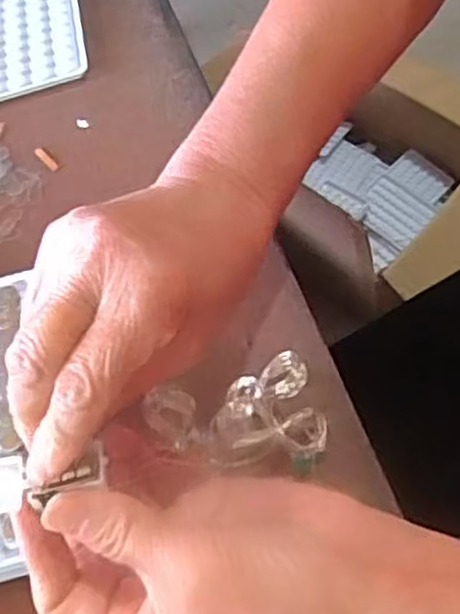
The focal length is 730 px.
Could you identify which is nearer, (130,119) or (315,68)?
(315,68)

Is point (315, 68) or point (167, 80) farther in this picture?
point (167, 80)

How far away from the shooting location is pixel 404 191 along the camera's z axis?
116.0 centimetres

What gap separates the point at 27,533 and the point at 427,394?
0.38m

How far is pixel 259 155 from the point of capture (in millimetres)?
302

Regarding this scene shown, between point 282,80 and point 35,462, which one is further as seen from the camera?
point 282,80

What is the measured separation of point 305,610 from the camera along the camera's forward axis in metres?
0.24

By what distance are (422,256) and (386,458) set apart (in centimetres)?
47.6

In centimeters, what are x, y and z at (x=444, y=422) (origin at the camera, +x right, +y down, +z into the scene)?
(16.4, 8.7, 56.8)

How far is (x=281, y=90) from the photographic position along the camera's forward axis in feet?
1.02

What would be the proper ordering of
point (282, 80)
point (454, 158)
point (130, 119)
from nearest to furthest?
point (282, 80) → point (130, 119) → point (454, 158)

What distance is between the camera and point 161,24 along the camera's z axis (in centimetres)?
46.7

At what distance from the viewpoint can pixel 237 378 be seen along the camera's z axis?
0.34 m

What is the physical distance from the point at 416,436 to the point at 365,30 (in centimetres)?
33.9

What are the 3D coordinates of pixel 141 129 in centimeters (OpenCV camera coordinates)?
(-5.3, -10.6, 43.1)

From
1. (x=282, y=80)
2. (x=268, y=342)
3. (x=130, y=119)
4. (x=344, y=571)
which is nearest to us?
(x=344, y=571)

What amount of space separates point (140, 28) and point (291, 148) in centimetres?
21.6

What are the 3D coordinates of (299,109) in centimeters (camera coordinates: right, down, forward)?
(3.1, -8.7, 31.4)

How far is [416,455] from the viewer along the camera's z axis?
567 millimetres

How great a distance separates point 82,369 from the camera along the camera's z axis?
9.53 inches

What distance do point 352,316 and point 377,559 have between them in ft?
3.17

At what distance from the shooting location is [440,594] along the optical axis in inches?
10.00

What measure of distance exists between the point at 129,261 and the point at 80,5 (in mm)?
324
